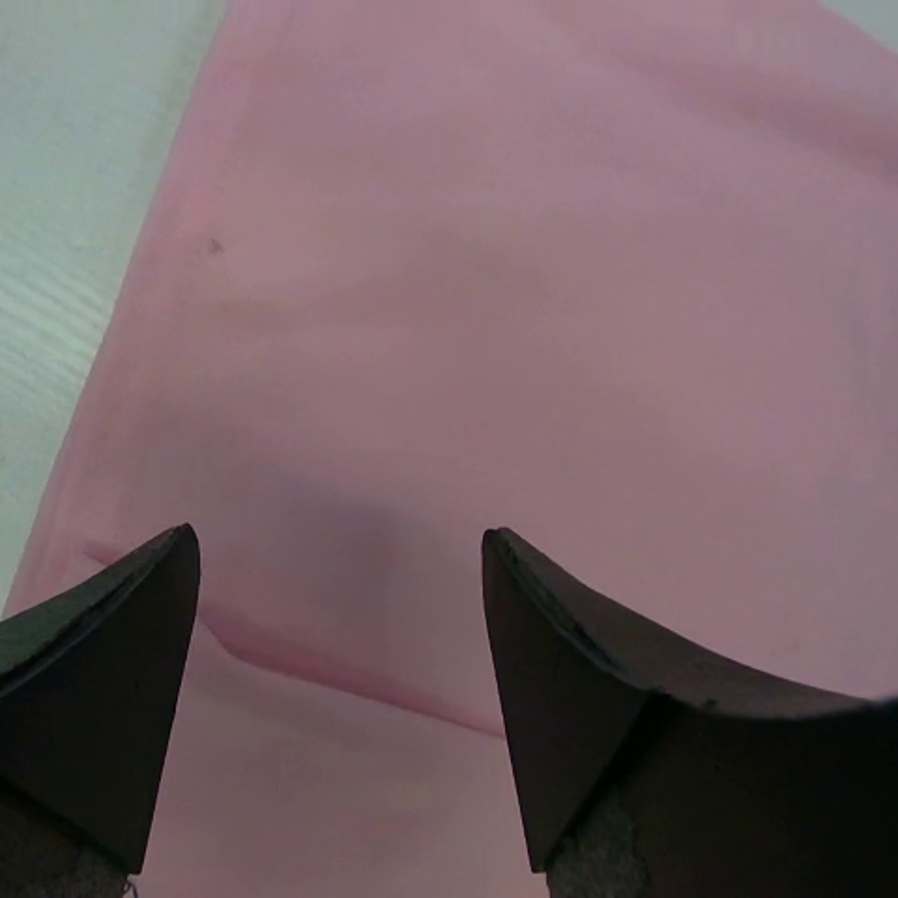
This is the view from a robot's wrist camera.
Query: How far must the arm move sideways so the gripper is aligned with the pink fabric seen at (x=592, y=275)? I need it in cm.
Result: 7.2 cm right
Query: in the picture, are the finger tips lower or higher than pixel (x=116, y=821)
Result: Higher
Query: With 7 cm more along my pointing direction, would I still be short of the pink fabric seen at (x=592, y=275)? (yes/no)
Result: Yes
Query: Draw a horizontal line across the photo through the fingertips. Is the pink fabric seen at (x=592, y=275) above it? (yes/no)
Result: Yes
